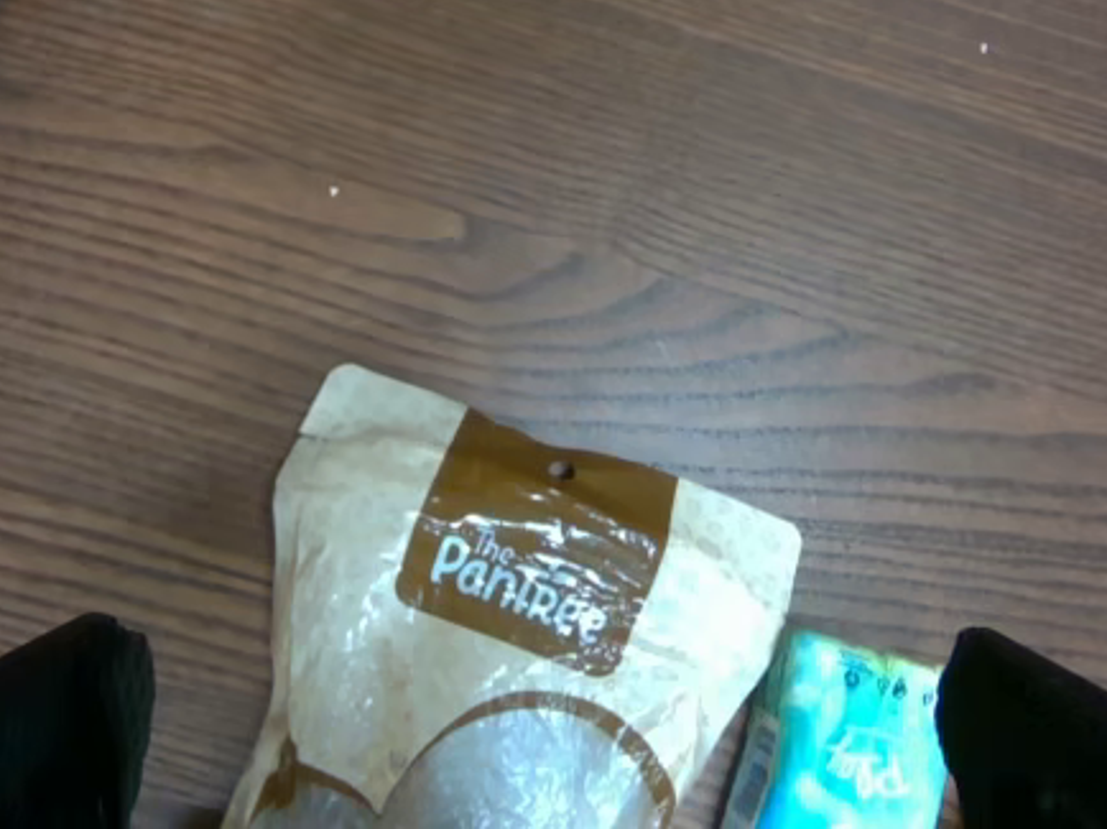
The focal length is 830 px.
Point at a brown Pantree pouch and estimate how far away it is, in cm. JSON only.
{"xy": [531, 595], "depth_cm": 22.9}
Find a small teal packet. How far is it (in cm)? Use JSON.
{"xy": [845, 769], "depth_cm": 22.9}
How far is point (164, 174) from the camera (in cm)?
26.5
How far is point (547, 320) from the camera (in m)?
0.270
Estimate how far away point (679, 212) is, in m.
0.280
